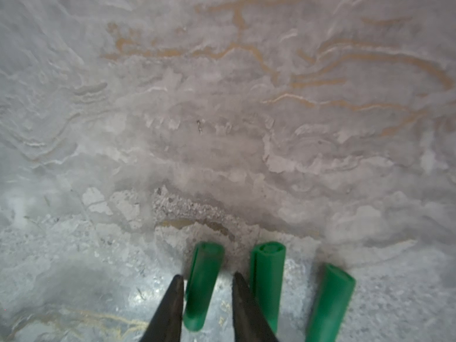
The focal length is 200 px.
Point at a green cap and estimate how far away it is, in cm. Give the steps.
Position in the image: (207, 254)
Edge pixels: (192, 330), (211, 242)
Size in pixels = √((211 - 192)² + (330 - 242)²) = 90 px
Physical size ≈ 4.1 cm
Distance from the camera = focal length × physical size / size in pixels = 200 × 4.1 / 90 = 9.1 cm
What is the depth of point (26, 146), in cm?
10.1
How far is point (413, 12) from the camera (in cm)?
7.5
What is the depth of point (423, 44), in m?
0.08
